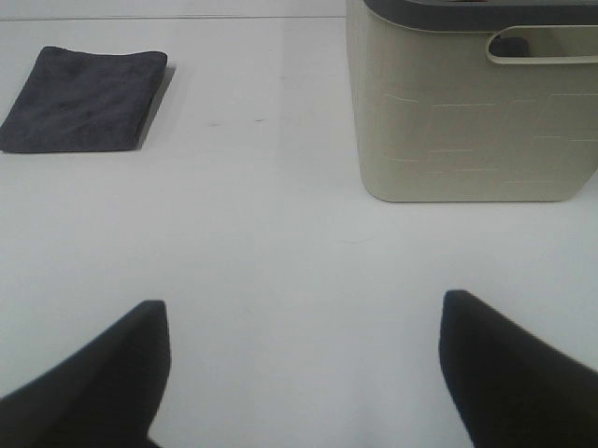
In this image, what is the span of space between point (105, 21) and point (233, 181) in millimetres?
392

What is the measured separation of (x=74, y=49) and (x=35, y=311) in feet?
1.34

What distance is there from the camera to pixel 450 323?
0.371ft

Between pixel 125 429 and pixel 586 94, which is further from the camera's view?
pixel 586 94

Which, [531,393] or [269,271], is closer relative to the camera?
[531,393]

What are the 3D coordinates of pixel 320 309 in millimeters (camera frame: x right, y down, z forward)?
(17, 84, 387)

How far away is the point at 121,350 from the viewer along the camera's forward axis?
9.1cm

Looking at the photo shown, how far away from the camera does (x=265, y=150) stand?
512 millimetres

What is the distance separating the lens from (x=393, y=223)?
44.4 centimetres

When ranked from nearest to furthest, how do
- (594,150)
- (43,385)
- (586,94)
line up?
(43,385), (586,94), (594,150)

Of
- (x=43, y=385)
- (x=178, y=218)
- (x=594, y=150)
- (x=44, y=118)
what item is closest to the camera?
(x=43, y=385)

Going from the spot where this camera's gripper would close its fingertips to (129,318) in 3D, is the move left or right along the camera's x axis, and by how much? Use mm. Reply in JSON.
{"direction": "left", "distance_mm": 38}

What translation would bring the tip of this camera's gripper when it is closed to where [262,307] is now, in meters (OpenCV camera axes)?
(-0.031, 0.052, 0.269)

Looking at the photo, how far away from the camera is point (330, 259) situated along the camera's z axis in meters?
0.42

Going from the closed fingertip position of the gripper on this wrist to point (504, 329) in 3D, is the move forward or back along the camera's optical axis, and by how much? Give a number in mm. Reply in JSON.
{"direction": "back", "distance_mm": 25}

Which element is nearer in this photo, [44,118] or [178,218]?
[178,218]

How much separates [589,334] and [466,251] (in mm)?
110

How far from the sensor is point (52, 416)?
69 millimetres

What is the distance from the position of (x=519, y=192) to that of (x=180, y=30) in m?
0.51

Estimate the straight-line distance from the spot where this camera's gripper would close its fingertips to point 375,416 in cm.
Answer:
24.8

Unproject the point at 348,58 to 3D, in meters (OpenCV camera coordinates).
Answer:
(0.063, -0.194, 0.607)

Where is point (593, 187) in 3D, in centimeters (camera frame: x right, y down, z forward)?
(29.3, -2.1, 46.9)

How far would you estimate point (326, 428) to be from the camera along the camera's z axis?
32.8cm

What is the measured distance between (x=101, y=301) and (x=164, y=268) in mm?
57

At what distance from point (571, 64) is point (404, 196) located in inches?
6.99

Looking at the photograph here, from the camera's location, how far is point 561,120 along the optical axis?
360 millimetres

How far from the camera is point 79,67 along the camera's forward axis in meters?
0.57
